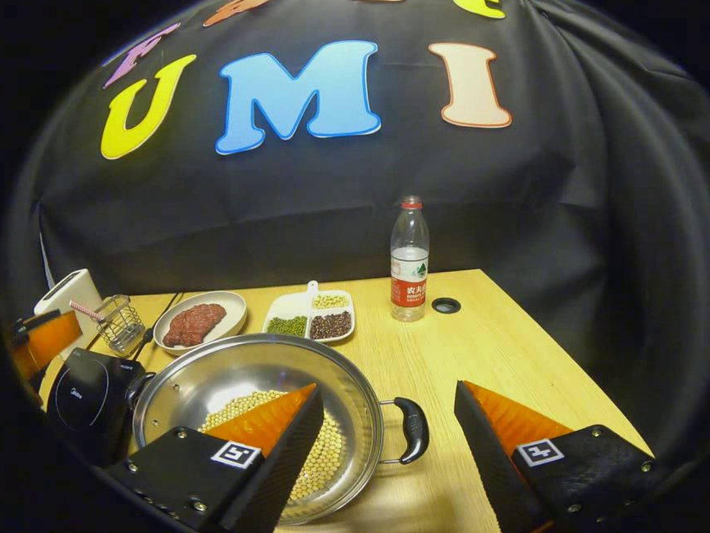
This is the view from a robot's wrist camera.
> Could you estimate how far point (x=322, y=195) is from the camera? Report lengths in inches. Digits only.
19.9
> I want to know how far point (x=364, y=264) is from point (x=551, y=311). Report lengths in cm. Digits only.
51.2
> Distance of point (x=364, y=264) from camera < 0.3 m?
No.
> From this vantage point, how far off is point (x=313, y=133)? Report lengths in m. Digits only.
0.455
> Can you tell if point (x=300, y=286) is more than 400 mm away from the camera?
Yes.
